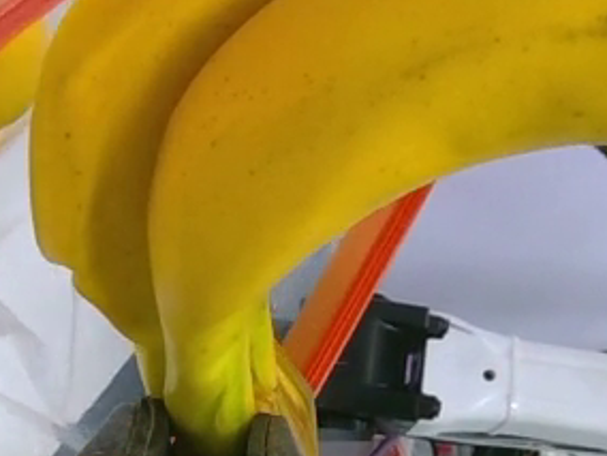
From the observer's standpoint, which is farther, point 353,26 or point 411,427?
point 411,427

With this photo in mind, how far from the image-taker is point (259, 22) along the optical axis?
10.4cm

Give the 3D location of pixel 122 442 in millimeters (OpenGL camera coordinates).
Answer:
(-24, -28, -120)

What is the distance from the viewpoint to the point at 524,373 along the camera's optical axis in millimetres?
525

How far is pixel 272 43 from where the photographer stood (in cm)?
10.3

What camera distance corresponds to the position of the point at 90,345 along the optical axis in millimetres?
481

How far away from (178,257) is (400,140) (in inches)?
1.20

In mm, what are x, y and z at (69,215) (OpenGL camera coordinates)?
(-30, 2, -117)

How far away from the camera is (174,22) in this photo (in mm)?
106

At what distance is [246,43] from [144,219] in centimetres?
2.8

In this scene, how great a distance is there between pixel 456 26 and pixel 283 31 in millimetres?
18

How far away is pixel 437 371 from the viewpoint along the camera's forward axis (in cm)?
51.8

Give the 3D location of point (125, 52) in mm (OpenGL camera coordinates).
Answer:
(-21, 20, -107)

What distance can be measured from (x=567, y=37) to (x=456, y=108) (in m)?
0.013

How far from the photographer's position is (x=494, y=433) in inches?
21.26

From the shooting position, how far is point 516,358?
0.528 m

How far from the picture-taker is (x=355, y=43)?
0.100 metres
